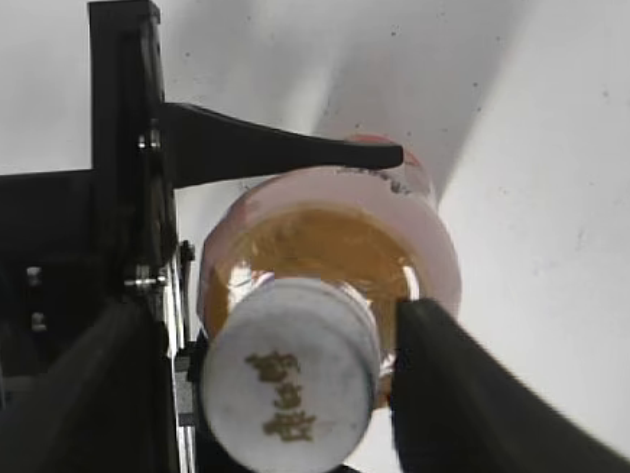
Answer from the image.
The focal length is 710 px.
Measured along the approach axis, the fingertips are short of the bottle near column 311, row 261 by 2.4 cm.
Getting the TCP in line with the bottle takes 0.9 cm right and 0.5 cm up.
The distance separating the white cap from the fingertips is 1.8 cm.
